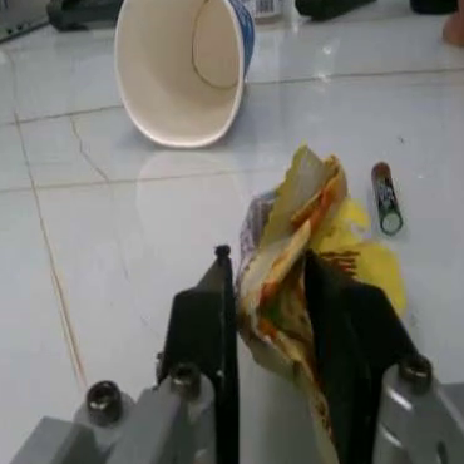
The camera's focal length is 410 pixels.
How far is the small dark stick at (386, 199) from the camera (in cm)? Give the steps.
Physical size ≈ 4.1 cm
Opposite edges: (378, 163), (394, 234)
Size in pixels = √((394 − 378)² + (234 − 163)²) = 73 px
Distance from the camera = focal length × physical size / size in pixels = 410 × 4.1 / 73 = 23.0 cm
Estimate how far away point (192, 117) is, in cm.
33.1
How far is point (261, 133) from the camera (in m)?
0.308
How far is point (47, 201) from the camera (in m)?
0.265
